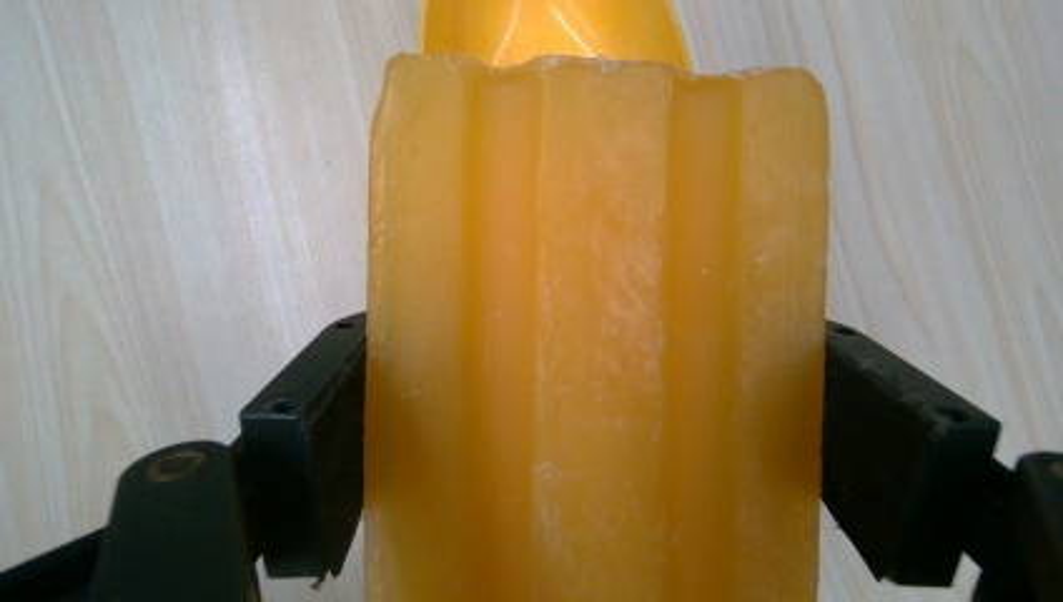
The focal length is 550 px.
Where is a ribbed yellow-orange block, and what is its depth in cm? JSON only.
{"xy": [600, 201], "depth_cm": 7.6}
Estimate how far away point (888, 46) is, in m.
0.21
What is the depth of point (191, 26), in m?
0.20
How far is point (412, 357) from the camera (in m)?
0.08
